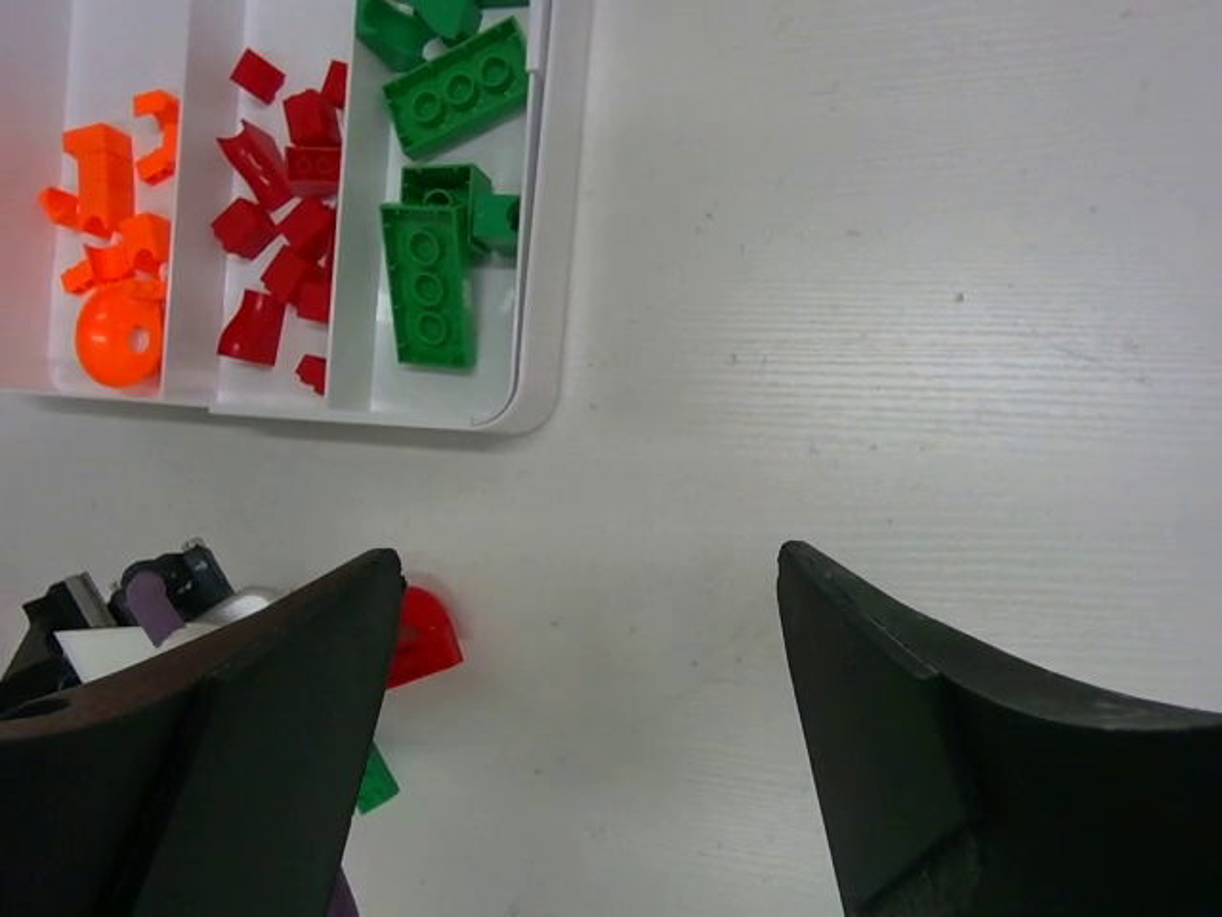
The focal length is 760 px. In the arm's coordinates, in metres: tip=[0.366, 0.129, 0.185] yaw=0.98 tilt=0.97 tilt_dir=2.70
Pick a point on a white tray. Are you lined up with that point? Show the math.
White tray: at (79, 58)
Going straight down, the gripper lands at: (690, 543)
Error right in the image ≈ -0.290 m
Error up in the image ≈ 0.239 m
Image right, in the arm's axes = (cos(yaw), sin(yaw)) = (cos(0.98), sin(0.98)) = (0.557, 0.830)
Image up, in the arm's axes = (-sin(yaw), cos(yaw)) = (-0.830, 0.557)
Move = error right × image right + error up × image up = -0.290 × (0.557, 0.830) + 0.239 × (-0.830, 0.557) = (-0.360, -0.108) m
New position = tip + move = (0.366, 0.129) + (-0.360, -0.108) = (0.006, 0.021) m
Distance to move = √((-0.360)² + (-0.108)²) = 0.376 m
Lined up (within 0.02 m)? 0.376 ≥ 0.02, so no
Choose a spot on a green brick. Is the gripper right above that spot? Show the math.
Green brick: at (461, 94)
Going straight down, the gripper lands at: (690, 543)
Error right in the image ≈ -0.087 m
Error up in the image ≈ 0.186 m
Image right, in the arm's axes = (cos(yaw), sin(yaw)) = (cos(0.98), sin(0.98)) = (0.557, 0.830)
Image up, in the arm's axes = (-sin(yaw), cos(yaw)) = (-0.830, 0.557)
Move = error right × image right + error up × image up = -0.087 × (0.557, 0.830) + 0.186 × (-0.830, 0.557) = (-0.203, 0.031) m
New position = tip + move = (0.366, 0.129) + (-0.203, 0.031) = (0.163, 0.160) m
Distance to move = √((-0.203)² + 0.031²) = 0.205 m
Lined up (within 0.02 m)? 0.205 ≥ 0.02, so no
